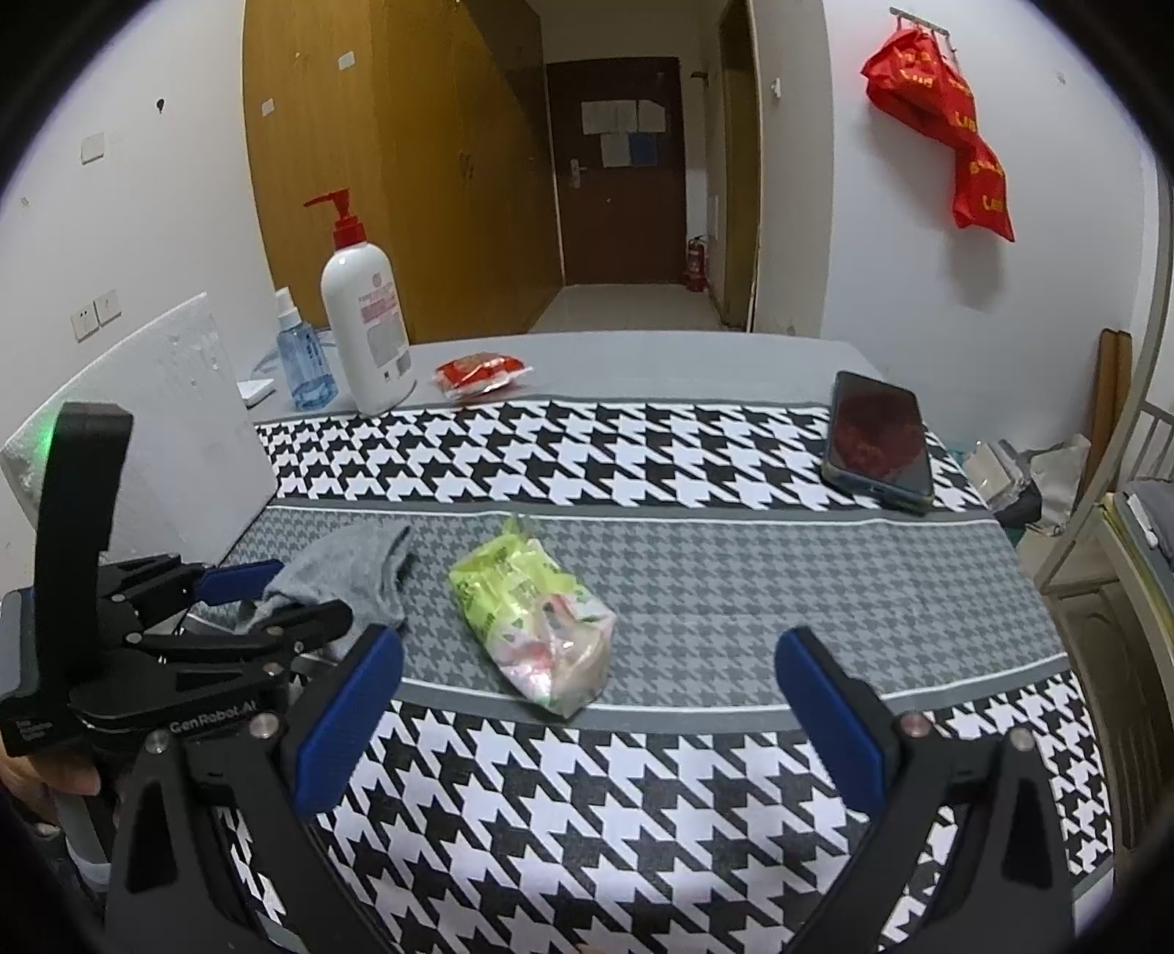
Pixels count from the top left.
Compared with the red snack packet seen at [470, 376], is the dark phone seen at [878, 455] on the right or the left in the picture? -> right
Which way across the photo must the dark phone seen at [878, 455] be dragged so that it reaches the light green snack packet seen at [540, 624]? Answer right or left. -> left
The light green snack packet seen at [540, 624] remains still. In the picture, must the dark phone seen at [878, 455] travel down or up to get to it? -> down
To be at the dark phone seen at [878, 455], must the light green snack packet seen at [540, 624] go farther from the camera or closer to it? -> farther
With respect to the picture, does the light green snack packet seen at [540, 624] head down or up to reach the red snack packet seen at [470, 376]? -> up
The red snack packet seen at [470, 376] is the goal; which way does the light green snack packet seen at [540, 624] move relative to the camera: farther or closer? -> farther
